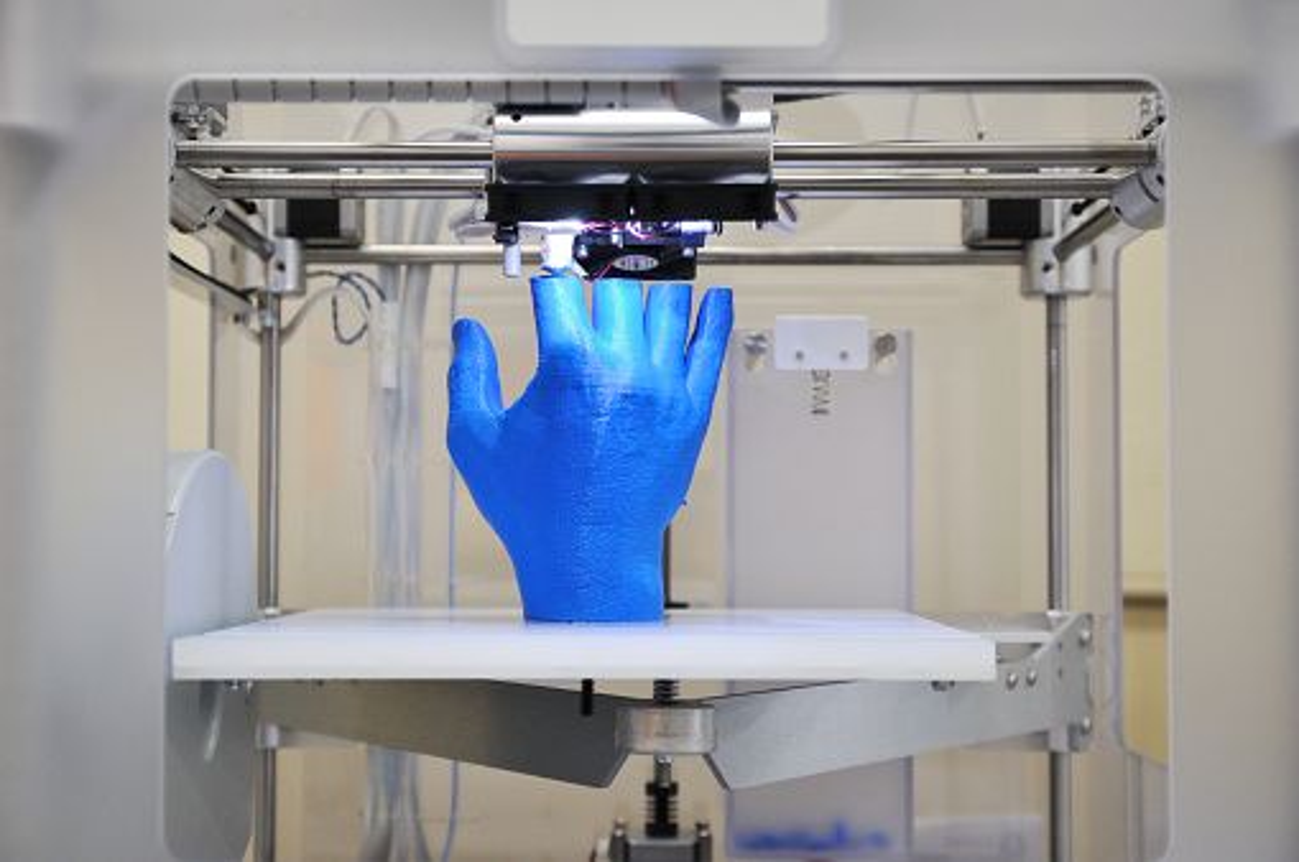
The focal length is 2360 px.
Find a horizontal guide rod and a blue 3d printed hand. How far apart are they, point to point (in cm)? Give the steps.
Horizontal guide rod: at (782, 156), depth ≈ 103.2 cm
Blue 3d printed hand: at (590, 439), depth ≈ 102.0 cm
Gap across the image ≈ 14.9 cm
Depth gap = 103.2 − 102.0 = 1.2 cm
Total distance = √(gap across the image² + depth gap²) = √(14.9² + 1.2²) = 14.9 cm
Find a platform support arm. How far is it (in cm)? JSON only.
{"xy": [907, 712], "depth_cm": 107.7}
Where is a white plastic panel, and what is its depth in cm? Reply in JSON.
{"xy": [593, 649], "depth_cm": 87.5}
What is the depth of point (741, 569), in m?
1.328
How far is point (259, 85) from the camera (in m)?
0.892
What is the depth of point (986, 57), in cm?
86.7
